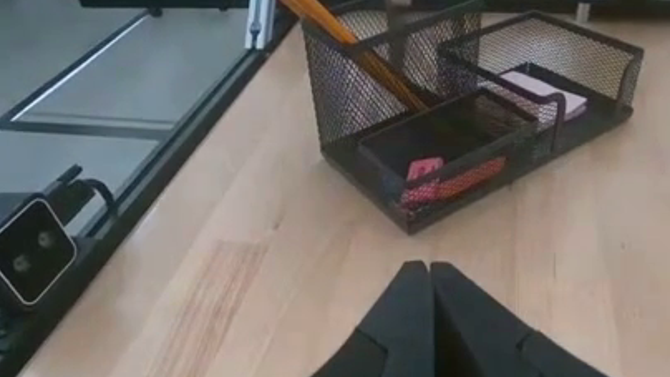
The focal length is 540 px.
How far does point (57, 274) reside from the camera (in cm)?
29.7

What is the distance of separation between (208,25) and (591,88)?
2.812 m

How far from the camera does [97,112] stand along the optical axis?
2289 millimetres

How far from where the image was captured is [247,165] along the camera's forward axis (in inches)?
15.28

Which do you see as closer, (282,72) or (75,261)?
(75,261)

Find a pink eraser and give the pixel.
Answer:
(422,171)

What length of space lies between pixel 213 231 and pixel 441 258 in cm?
14.0

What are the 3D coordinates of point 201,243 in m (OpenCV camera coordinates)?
(-0.079, 0.033, 0.327)

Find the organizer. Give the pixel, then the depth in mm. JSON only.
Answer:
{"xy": [473, 97], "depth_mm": 362}

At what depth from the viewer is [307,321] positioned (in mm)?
272

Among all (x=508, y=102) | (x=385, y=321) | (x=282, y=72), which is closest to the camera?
(x=385, y=321)

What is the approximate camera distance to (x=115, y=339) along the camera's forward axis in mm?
278

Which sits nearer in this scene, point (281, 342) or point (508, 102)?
point (281, 342)

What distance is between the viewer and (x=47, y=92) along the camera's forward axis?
2.507 m

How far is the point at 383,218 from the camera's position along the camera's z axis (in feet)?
1.069

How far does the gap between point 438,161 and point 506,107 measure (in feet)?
0.187

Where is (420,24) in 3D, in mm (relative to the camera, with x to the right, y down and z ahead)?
(50, -94, 308)

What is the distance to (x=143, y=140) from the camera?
2.070 metres

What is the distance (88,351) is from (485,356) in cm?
25.8
